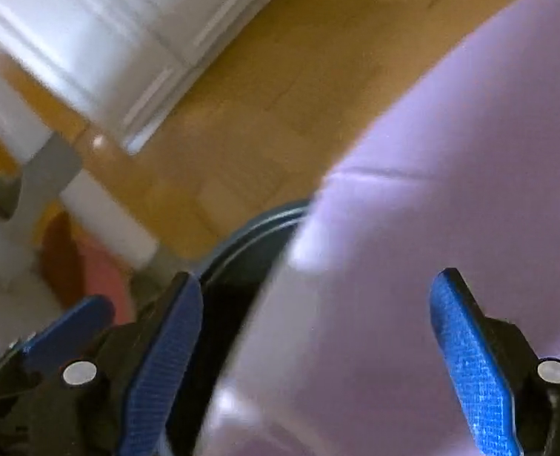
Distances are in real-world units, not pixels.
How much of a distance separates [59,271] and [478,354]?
811 mm

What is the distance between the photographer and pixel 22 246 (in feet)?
2.018

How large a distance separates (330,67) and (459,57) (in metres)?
1.173

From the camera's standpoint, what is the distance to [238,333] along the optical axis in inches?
18.42

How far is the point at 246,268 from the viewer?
45.8 cm

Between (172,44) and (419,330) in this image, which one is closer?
(419,330)

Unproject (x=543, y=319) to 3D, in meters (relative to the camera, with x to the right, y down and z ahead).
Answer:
(0.094, 0.036, 0.145)

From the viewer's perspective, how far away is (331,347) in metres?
0.189

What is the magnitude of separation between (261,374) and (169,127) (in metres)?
1.787

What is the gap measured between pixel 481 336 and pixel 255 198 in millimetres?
1166

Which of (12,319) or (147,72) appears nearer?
(12,319)

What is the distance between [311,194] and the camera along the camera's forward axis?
1.105 metres

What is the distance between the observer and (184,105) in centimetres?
187.3

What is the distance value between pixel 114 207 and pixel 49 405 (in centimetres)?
74.9

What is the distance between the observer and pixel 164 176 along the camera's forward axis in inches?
65.59

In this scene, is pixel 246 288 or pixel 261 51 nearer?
pixel 246 288

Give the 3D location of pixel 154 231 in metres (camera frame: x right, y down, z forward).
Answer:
(-0.422, 0.018, 1.513)

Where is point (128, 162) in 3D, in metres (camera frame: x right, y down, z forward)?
(-0.680, -0.278, 1.969)

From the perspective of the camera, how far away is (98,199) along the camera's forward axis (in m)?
0.749

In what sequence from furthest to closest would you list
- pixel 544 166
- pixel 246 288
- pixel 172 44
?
pixel 172 44, pixel 246 288, pixel 544 166

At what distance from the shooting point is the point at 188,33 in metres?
1.810

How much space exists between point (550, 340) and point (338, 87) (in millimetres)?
1198

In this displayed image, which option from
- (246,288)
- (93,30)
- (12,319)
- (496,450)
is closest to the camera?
(496,450)
